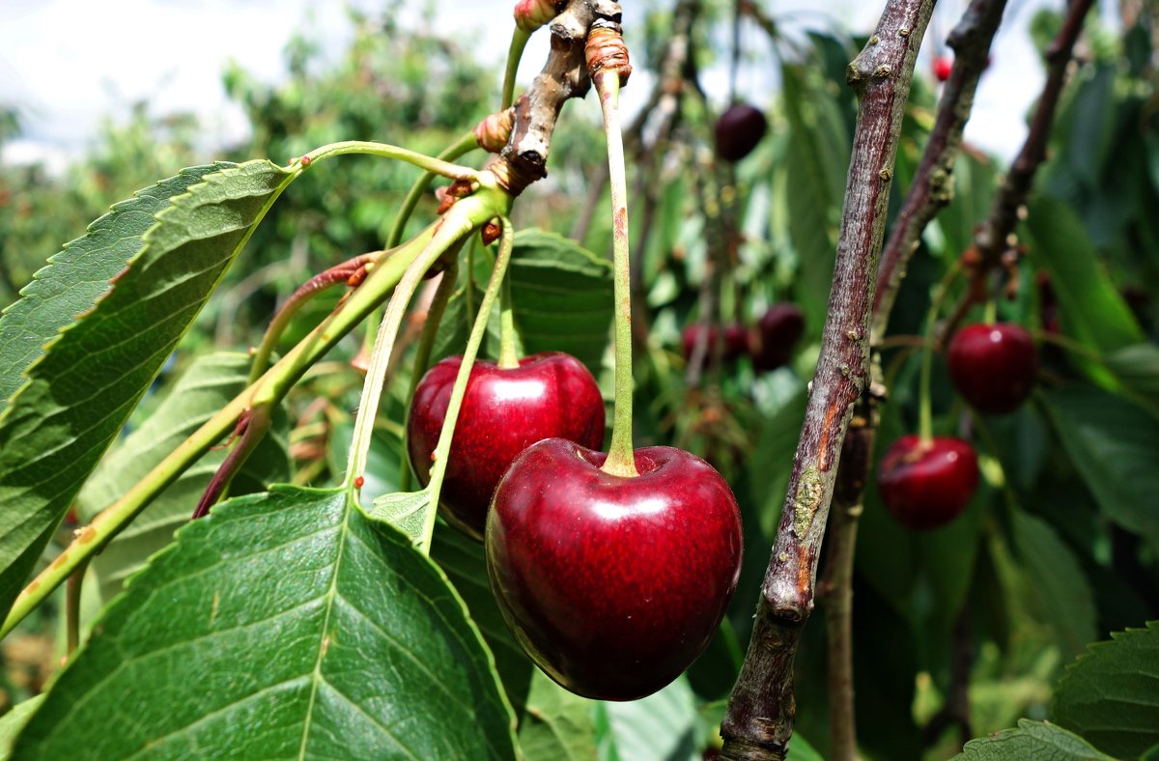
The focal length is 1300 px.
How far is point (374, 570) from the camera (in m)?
0.127
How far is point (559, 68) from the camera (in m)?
0.158
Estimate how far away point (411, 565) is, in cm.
12.5
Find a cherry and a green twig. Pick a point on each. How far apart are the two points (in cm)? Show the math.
Cherry: at (613, 564), depth ≈ 12.5 cm
Green twig: at (624, 280), depth ≈ 13.1 cm
Difference across the image ≈ 2.8 cm
Depth difference = 13.1 − 12.5 = 0.6 cm
Straight-line distance = √(difference across the image² + depth difference²) = √(2.8² + 0.6²) = 2.9 cm
